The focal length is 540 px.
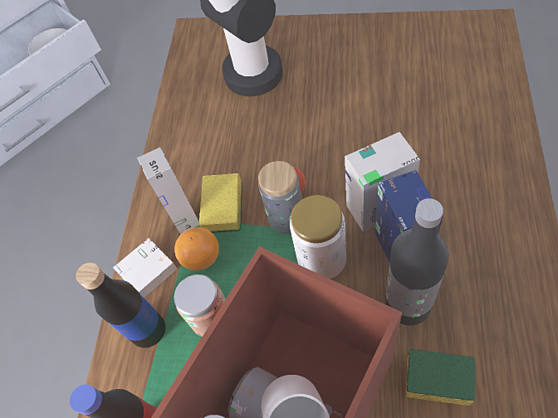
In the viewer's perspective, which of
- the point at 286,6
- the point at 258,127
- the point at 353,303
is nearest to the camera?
the point at 353,303

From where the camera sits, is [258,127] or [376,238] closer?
[376,238]

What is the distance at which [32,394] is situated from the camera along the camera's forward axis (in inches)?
60.88

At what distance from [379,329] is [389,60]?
65.4 centimetres

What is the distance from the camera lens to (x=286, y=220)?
0.915 metres

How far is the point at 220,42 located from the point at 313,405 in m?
0.839

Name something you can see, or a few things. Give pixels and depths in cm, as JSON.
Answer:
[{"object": "sponge", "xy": [441, 377], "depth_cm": 76.8}, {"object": "jar", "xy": [319, 235], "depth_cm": 78.4}, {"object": "box", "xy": [168, 189], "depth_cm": 87.7}]

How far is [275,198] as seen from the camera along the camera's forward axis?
859 mm

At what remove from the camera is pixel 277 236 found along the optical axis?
0.963 metres

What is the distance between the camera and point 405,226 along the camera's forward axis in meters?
0.758

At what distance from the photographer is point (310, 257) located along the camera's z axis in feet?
2.731

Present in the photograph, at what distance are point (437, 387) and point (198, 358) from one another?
347 mm

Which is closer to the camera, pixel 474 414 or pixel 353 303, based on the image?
pixel 353 303

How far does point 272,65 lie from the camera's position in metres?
1.130

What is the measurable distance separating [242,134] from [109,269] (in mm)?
842

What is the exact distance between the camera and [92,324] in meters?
1.629

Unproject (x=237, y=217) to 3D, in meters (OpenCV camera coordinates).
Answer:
(-0.072, 0.015, 0.958)

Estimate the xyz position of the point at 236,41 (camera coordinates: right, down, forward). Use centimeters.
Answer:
(-8.1, -32.1, 104.2)
